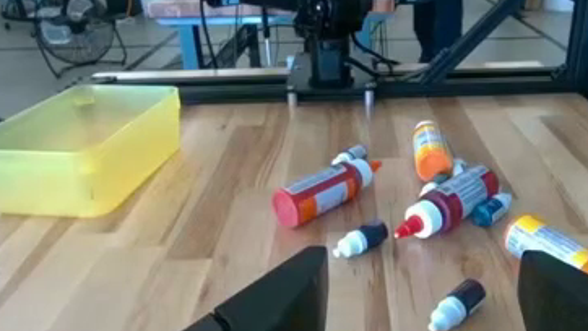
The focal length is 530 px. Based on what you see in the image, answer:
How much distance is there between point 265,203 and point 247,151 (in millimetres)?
130

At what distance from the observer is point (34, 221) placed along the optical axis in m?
0.510

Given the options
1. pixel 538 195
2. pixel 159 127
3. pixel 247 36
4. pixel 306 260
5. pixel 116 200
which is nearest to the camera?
pixel 306 260

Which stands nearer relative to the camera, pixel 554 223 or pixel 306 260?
pixel 306 260

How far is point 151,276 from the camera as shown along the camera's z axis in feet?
1.364

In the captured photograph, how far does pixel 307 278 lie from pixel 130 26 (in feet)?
19.227

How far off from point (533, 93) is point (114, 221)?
0.581 metres

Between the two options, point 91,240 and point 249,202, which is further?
point 249,202

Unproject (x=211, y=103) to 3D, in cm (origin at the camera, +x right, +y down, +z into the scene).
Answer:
(-11.3, -8.8, 78.5)

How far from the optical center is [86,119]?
2.164 ft

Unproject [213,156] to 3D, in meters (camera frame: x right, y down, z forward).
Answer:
(-0.086, -0.009, 0.611)

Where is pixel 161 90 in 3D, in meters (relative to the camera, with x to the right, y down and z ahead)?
(-0.144, -0.084, 0.624)

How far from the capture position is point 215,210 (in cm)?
50.0

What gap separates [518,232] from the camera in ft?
1.202

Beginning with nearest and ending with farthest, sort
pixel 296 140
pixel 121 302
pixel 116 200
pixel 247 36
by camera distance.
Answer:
pixel 121 302
pixel 116 200
pixel 296 140
pixel 247 36

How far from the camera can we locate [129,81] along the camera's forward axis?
0.844 metres

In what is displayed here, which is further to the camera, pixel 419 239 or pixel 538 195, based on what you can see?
pixel 538 195

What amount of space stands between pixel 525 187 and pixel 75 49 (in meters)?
4.725

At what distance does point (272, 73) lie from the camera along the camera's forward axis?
82.5 cm

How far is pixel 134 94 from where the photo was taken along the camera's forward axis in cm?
64.0

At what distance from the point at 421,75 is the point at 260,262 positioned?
1.463 feet

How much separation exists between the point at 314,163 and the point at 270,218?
0.386 feet

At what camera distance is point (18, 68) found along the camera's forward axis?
425.5 centimetres
